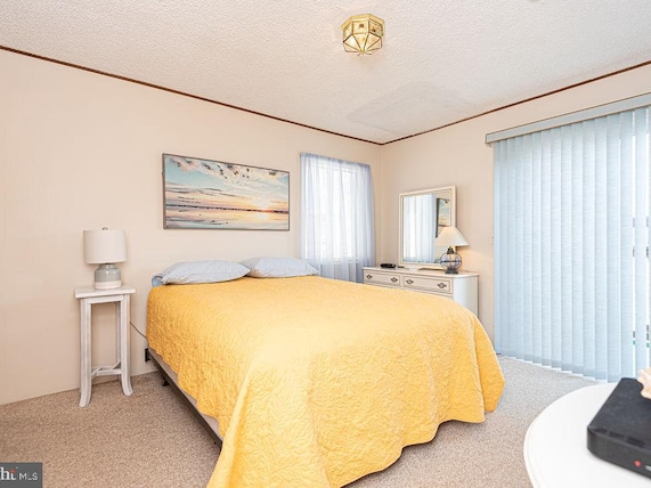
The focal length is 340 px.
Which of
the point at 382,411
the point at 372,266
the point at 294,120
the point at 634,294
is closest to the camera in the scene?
the point at 382,411

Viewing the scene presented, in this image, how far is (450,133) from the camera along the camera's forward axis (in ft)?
12.7

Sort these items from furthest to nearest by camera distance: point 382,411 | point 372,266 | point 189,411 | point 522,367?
point 372,266 → point 522,367 → point 189,411 → point 382,411

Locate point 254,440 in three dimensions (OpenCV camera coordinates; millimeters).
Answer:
(-257, 716, 1232)

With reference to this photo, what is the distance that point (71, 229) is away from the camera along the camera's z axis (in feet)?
8.58

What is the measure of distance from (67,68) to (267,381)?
292 centimetres

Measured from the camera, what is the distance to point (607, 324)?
266cm

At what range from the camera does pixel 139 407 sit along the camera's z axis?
7.59 ft

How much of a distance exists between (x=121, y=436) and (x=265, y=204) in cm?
231

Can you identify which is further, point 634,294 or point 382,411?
point 634,294

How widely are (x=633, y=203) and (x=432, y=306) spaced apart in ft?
6.35

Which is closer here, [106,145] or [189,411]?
[189,411]

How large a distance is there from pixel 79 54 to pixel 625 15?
11.9 ft

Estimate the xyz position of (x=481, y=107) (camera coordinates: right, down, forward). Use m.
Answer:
(1.57, -1.37, 3.39)

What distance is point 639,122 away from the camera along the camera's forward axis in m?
2.54

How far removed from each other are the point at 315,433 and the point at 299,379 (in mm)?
222

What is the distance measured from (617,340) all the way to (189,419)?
10.4 ft

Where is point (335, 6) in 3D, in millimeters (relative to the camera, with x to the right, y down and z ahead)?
(59, -1376, 1955)

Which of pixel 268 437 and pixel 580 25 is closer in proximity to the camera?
pixel 268 437

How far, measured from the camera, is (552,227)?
3.00m

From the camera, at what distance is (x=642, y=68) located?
254 centimetres

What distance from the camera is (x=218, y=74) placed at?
278 centimetres

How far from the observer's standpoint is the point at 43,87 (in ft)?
8.33
